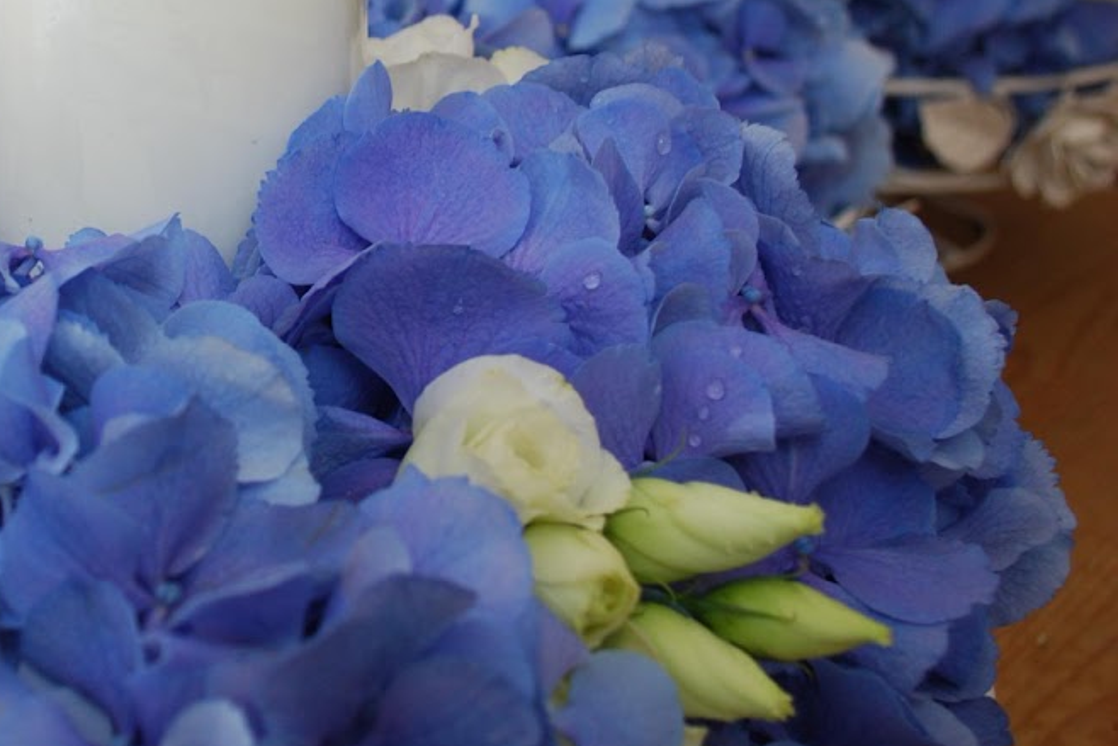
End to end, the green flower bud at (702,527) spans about 1.3 in.
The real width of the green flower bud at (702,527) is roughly 0.5 in.
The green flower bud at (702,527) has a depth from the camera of 17.0 in.
